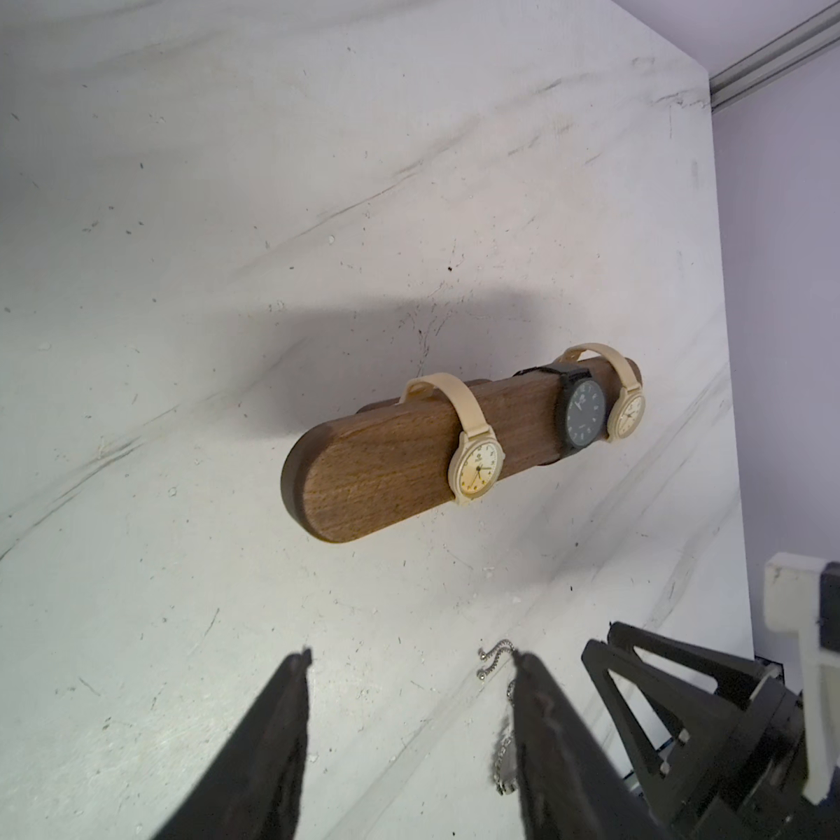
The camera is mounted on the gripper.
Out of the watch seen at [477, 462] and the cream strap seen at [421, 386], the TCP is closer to the watch.
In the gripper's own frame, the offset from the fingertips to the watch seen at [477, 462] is 3.0 cm right, 3.8 cm down and 13.7 cm forward.
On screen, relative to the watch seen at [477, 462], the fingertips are lower.
